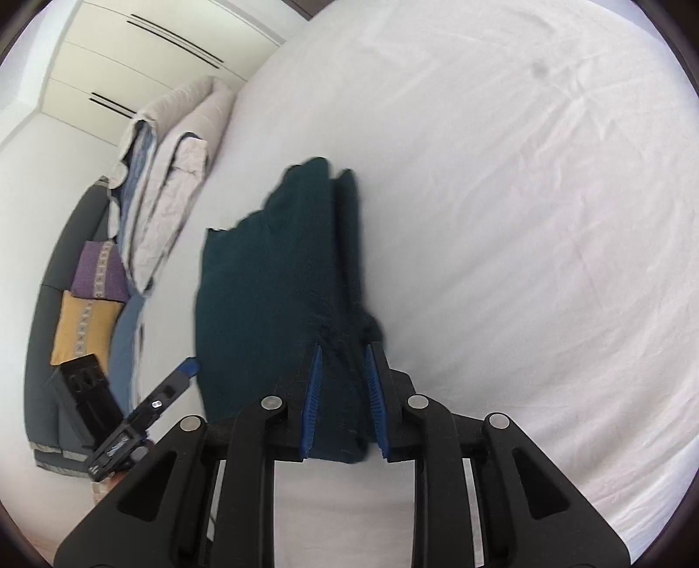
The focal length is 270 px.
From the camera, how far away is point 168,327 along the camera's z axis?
51.0cm

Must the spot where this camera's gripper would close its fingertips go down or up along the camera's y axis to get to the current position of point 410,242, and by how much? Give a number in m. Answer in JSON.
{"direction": "up", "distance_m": 0.062}

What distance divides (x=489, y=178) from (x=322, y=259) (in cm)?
12.2

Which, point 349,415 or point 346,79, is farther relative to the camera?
point 346,79

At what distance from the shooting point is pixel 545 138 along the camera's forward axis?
0.108 metres

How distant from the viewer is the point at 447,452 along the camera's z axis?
0.175ft

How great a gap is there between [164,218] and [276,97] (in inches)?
19.61

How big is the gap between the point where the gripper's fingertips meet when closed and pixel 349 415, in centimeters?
4.2

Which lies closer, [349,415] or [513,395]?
[513,395]

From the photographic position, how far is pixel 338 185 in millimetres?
211

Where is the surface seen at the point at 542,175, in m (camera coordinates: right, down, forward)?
(0.109, -0.059, 0.109)

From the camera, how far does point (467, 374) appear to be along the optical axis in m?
0.117

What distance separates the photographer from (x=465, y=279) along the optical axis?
0.431ft

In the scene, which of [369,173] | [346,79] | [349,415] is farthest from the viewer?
[346,79]

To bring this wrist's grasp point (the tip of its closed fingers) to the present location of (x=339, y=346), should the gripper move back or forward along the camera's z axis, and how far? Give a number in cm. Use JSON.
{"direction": "forward", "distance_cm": 2.2}

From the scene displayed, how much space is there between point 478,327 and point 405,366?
45mm

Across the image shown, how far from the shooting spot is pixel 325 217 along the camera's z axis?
19.9 cm

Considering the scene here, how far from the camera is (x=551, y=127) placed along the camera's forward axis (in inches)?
4.14

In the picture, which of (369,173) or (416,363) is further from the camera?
(369,173)

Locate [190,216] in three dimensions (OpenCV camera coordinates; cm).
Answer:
(-41.5, -18.6, 64.0)

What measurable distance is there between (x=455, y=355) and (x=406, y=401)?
0.200 ft

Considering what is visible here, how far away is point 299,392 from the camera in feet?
0.269

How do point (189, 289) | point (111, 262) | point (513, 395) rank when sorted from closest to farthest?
point (513, 395)
point (189, 289)
point (111, 262)

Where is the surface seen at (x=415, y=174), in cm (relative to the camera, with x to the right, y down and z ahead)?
(5.0, -7.6, 17.2)

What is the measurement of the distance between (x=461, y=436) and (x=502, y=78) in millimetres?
228

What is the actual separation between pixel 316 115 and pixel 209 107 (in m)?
0.731

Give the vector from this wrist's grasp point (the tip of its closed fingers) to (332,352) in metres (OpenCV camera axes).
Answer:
(-0.007, 0.002, 0.023)
